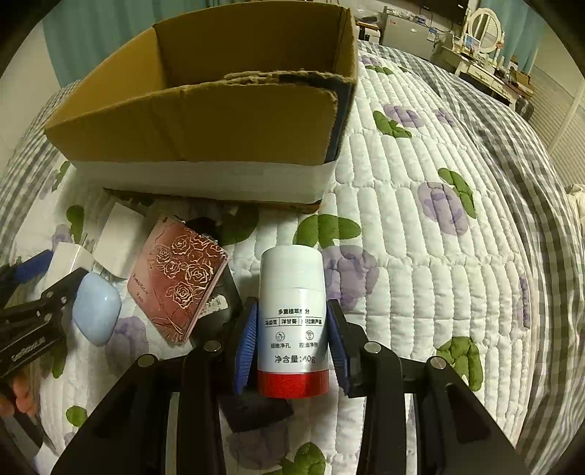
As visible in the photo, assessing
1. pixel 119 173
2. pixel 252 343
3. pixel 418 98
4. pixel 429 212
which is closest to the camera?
pixel 252 343

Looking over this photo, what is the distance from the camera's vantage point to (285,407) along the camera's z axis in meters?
0.11

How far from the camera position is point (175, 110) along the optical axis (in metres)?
0.07

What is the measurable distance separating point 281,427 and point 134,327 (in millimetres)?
117

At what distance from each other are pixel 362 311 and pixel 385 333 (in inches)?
0.77

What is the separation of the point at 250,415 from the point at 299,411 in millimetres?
29

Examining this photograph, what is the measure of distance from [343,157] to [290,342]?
0.15 metres

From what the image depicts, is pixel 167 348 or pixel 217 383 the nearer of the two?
pixel 217 383

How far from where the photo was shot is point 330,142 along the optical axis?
89mm

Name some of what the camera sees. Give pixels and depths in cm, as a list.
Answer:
- red cap [293,385]: 8.6 cm
- flowered quilt [420,238]: 13.5 cm
- red rose-embossed box [177,281]: 12.1 cm

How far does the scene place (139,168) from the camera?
0.364 ft

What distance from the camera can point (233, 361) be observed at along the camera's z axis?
0.07 meters

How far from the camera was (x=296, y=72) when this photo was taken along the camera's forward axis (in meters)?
0.06

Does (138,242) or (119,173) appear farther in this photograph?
(138,242)

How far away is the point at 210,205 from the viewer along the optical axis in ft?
0.55

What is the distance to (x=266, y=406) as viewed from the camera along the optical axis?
0.11m

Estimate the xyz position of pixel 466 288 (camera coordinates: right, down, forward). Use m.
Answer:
(0.116, 0.029, 0.115)

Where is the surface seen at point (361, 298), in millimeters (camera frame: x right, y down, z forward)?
(41, 32, 127)
